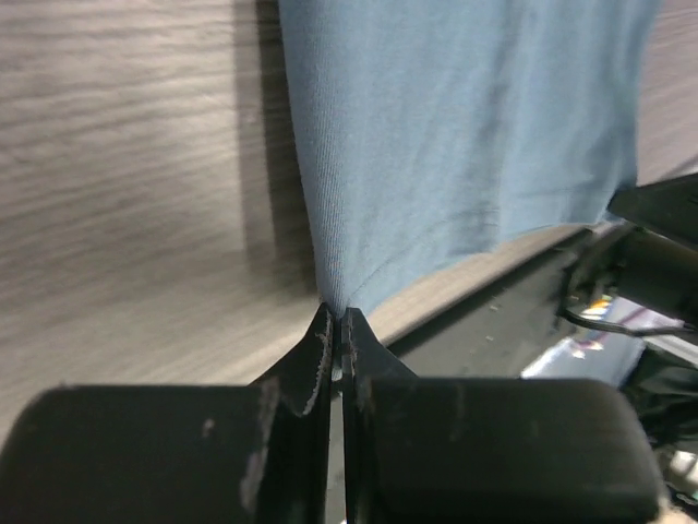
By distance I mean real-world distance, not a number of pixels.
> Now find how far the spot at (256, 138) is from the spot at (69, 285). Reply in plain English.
The real-world distance between the spot at (69, 285) and the spot at (256, 138) is approximately 6.3 centimetres.
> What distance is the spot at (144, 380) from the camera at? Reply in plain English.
The distance from the camera to the spot at (144, 380) is 13.3 centimetres.
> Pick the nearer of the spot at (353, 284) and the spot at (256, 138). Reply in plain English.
The spot at (353, 284) and the spot at (256, 138) differ in depth, and the closer of them is the spot at (256, 138).
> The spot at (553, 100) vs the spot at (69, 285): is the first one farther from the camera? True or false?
true
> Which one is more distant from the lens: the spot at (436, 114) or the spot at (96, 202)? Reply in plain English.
Between the spot at (96, 202) and the spot at (436, 114), the one that lies farther from the camera is the spot at (436, 114).
